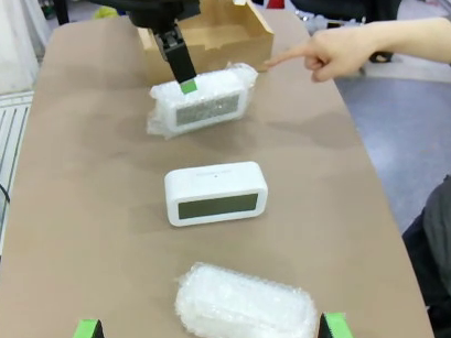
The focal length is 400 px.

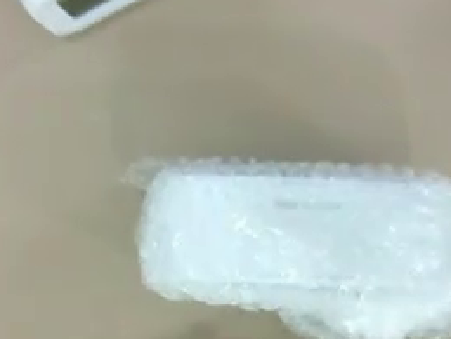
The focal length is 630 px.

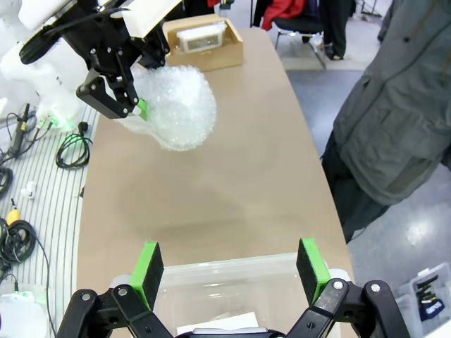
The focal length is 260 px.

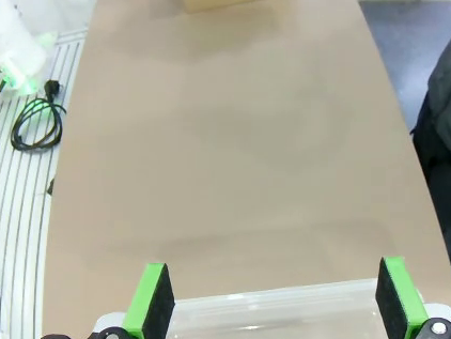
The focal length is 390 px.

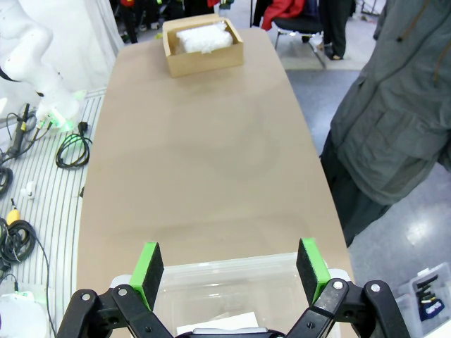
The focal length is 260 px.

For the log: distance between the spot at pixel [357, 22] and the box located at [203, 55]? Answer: Going straight from the spot at pixel [357, 22] to the box located at [203, 55] covers 331.0 cm.
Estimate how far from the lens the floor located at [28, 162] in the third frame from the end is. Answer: The depth at the floor located at [28, 162] in the third frame from the end is 81.5 cm.
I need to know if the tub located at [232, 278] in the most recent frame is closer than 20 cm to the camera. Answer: no
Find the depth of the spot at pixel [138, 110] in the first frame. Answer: The range from the camera to the spot at pixel [138, 110] in the first frame is 70.7 cm.
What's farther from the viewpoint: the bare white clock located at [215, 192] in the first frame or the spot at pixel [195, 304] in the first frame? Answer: Checking the bare white clock located at [215, 192] in the first frame against the spot at pixel [195, 304] in the first frame, the farther from the camera turns out to be the bare white clock located at [215, 192] in the first frame.
